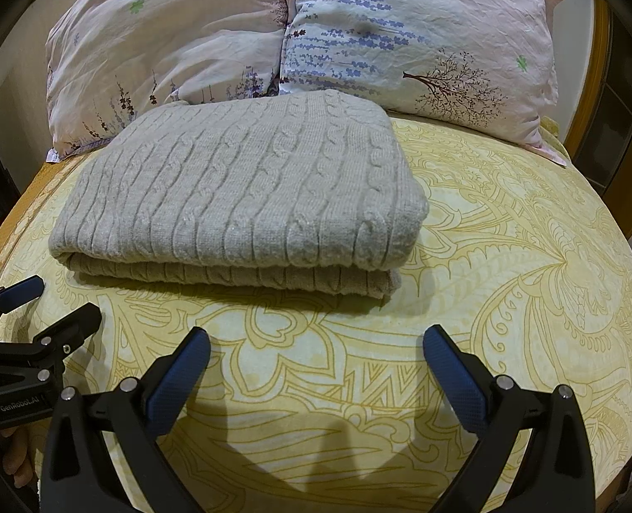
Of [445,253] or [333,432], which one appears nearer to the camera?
[333,432]

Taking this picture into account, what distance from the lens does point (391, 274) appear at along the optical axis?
0.357 ft

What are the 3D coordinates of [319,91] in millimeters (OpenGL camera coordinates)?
(3, 143, -189)

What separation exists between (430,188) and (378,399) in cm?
15.9

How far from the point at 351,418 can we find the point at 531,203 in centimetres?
24.7

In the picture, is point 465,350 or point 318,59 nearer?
point 465,350

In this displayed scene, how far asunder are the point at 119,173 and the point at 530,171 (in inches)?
15.93

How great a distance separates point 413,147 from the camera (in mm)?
227

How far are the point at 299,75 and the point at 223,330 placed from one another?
284 millimetres

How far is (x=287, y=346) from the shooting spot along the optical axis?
11.1 cm

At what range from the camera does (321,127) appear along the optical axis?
5.48 inches

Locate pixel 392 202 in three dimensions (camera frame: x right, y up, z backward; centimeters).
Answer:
(2.8, 2.0, -9.1)

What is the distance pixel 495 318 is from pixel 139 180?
212 millimetres

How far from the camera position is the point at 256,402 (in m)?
0.094

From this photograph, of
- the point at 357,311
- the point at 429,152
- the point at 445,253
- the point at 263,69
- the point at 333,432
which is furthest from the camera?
the point at 263,69

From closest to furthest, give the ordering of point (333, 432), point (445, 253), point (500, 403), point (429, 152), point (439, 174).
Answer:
point (500, 403), point (333, 432), point (445, 253), point (439, 174), point (429, 152)

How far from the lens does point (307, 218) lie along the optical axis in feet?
0.301

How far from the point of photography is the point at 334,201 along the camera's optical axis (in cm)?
9.5

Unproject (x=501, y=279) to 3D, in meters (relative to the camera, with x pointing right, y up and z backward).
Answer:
(0.118, -0.014, -0.130)

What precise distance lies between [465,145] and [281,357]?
291 millimetres

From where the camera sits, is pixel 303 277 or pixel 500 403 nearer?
pixel 500 403

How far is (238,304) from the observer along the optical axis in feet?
0.407

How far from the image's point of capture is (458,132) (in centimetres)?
26.2
